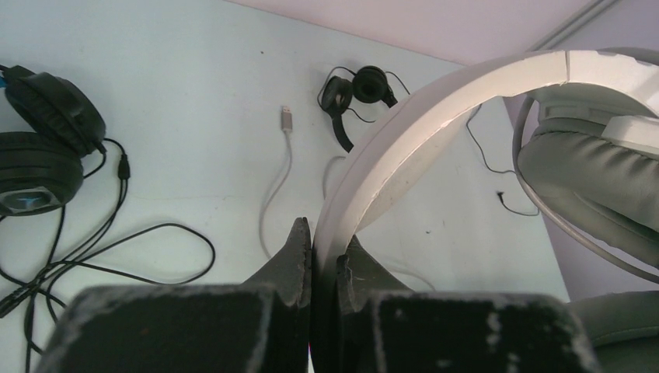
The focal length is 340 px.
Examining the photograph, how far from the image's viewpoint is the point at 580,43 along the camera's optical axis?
2.568 ft

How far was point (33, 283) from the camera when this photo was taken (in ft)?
1.197

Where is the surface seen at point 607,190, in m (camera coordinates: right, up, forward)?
(0.098, -0.001, 0.117)

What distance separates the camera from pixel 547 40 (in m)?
0.831

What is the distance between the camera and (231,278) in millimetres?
459

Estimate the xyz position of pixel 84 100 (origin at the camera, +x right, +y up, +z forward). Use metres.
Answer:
(-0.284, 0.099, 0.378)

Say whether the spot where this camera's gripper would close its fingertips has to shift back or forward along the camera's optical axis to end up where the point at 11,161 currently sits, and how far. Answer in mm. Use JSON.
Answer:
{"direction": "forward", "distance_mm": 168}

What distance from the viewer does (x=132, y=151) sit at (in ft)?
1.521

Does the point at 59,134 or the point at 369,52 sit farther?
the point at 369,52

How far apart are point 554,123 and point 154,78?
1.804 feet

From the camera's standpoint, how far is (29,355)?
1.138 feet

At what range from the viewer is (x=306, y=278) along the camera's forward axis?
0.086 m

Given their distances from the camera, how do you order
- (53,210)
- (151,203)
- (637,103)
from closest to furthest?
1. (637,103)
2. (53,210)
3. (151,203)

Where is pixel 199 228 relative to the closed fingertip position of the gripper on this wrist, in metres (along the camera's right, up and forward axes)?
(-0.183, -0.039, 0.315)

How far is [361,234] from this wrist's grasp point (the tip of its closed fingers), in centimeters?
43.0

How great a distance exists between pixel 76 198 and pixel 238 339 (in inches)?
19.43

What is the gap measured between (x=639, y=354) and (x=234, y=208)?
17.76 inches

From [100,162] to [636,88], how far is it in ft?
1.726

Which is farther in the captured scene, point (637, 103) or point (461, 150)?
point (461, 150)

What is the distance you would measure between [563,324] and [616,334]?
16.6cm

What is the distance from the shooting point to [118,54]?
0.505m

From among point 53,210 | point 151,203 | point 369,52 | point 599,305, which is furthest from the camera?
point 369,52

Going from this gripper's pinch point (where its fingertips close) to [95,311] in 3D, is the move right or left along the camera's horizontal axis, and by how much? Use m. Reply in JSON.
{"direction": "left", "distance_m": 0.021}

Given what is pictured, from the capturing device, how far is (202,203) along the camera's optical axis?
47.8 centimetres

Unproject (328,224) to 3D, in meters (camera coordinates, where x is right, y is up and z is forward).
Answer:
(-0.001, -0.011, 0.102)

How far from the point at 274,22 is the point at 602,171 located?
664 millimetres

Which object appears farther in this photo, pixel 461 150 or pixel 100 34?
pixel 461 150
